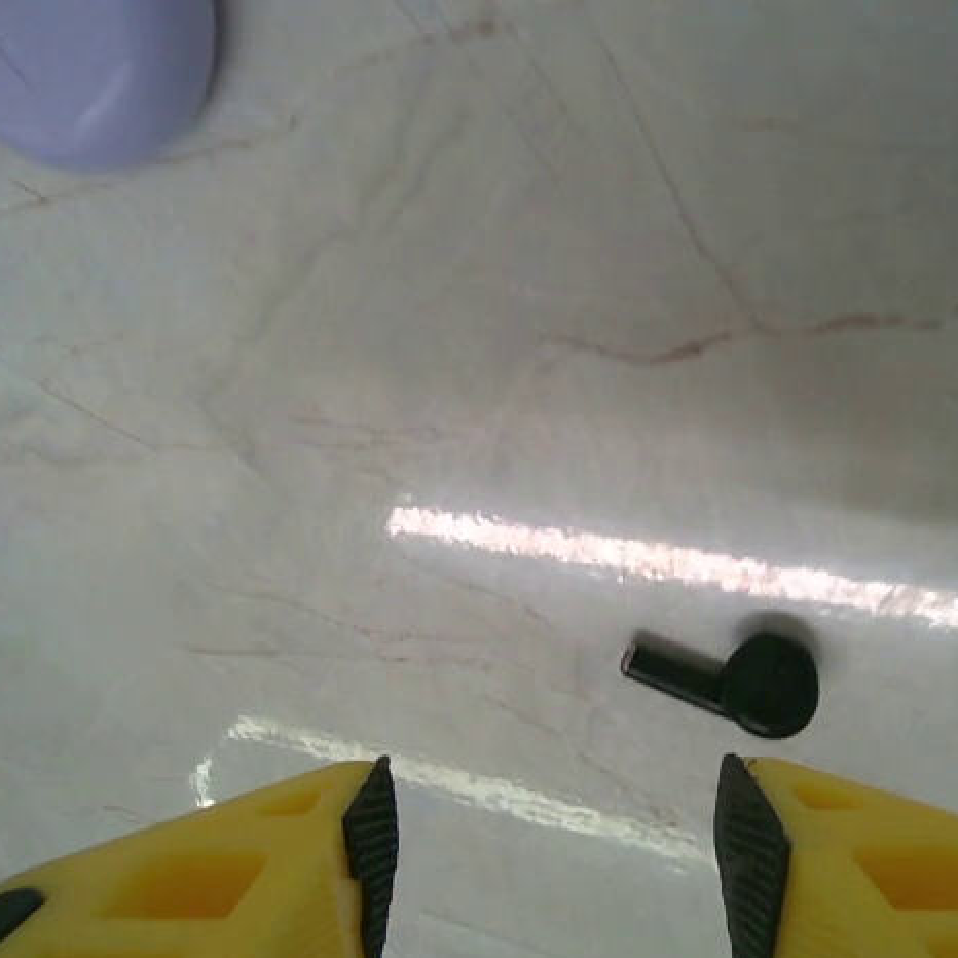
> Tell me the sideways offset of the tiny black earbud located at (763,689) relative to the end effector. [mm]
right: 34
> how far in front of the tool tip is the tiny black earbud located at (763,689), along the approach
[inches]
1.3
